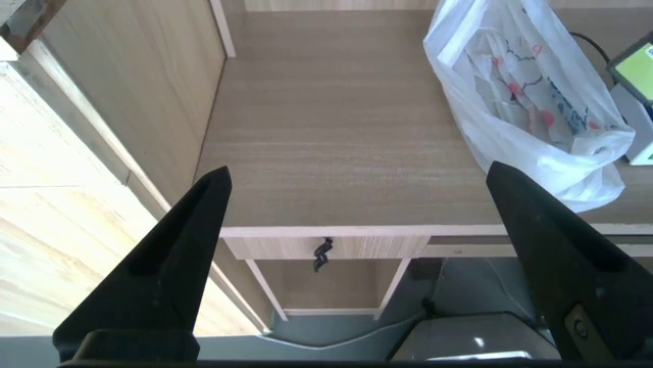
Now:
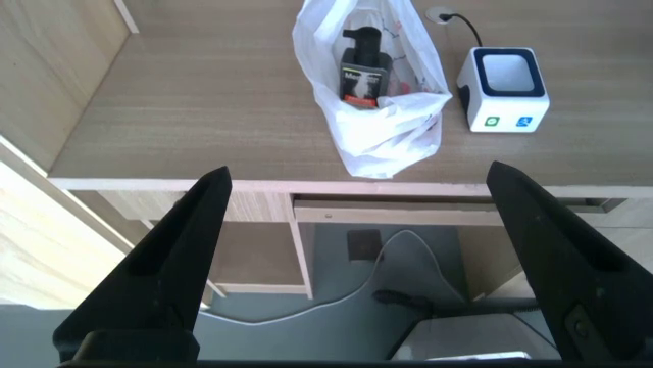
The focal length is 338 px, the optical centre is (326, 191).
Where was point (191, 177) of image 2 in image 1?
[342, 223]
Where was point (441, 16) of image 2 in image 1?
hidden
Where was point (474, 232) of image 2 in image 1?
hidden
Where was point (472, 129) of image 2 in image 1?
[633, 162]
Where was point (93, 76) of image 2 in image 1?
[206, 108]
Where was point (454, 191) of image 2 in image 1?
[623, 231]
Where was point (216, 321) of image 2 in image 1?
[281, 347]
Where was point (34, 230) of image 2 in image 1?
hidden
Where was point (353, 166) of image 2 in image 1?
hidden
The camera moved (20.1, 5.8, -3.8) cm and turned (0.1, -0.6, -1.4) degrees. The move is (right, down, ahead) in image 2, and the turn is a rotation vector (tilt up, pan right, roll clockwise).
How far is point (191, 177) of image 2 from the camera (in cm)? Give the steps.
Same point in image 1: (342, 223)
Lens distortion: small
With the camera's turn undone = (342, 223) rotated by (-0.1, 0.6, 1.4) degrees = (345, 224)
Shift in x = 345 − 191 = 154 px
Pixels from centre = 345 − 326 = 19 px
Depth = (focal length × move right − pixels from centre × move ahead) ÷ shift = (338 × 20.1 − 19 × (-3.8)) ÷ 154 = (6793.8 − (-72.2)) ÷ 154 = 6866 ÷ 154 = 44.6 cm
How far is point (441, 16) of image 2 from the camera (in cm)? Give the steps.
Same point in image 1: hidden, so can't triangulate
Depth by eye ≈ 63.3 cm
